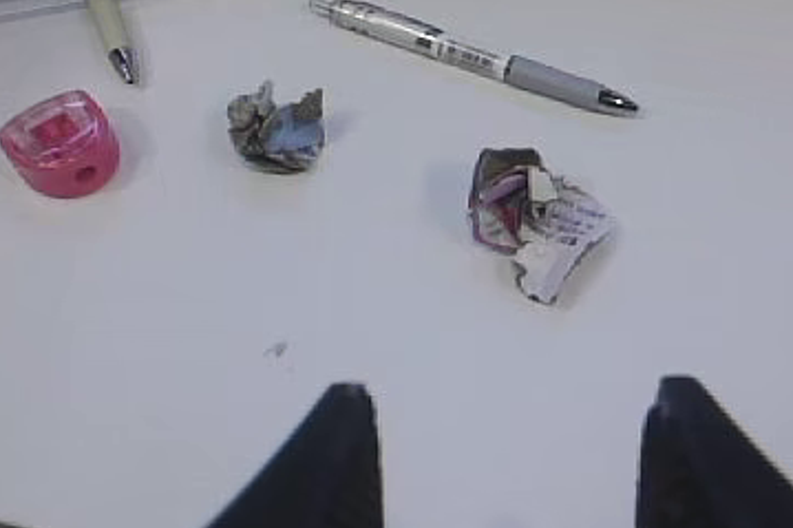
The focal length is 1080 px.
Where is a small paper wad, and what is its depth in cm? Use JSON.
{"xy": [533, 215], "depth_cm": 38.8}
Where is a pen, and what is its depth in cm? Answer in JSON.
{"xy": [361, 16], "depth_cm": 45.9}
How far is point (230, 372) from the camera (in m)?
0.367
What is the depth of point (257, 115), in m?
0.412
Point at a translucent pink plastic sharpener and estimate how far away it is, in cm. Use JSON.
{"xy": [60, 142], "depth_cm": 40.9}
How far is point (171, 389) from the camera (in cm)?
36.4
